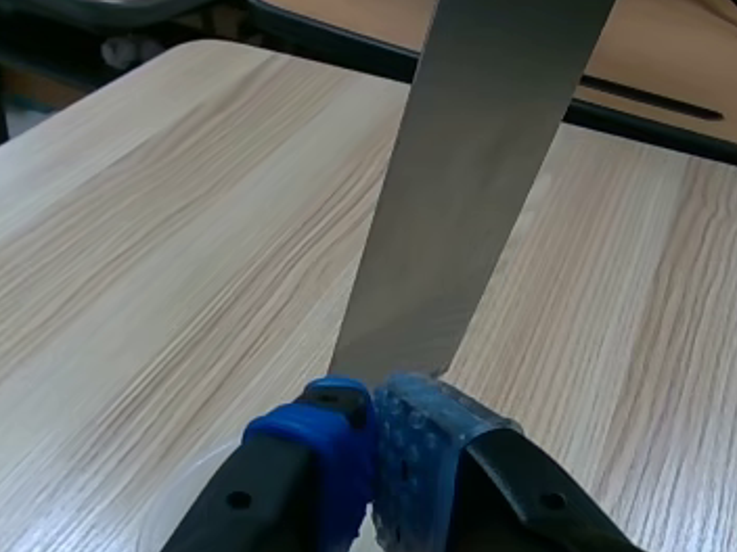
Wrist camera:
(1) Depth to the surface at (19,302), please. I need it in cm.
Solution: The surface at (19,302) appears at a camera distance of 41cm.
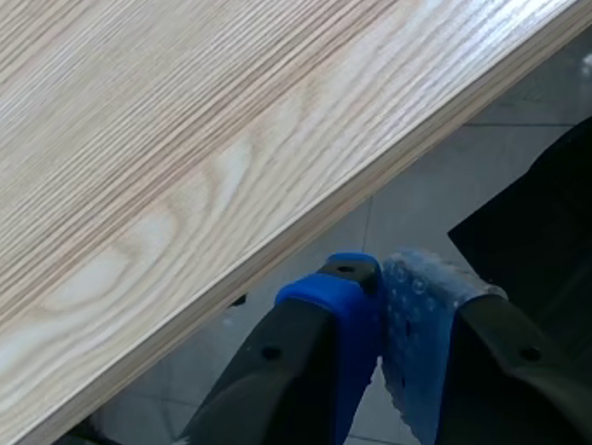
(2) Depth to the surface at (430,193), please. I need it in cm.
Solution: The surface at (430,193) appears at a camera distance of 101cm.
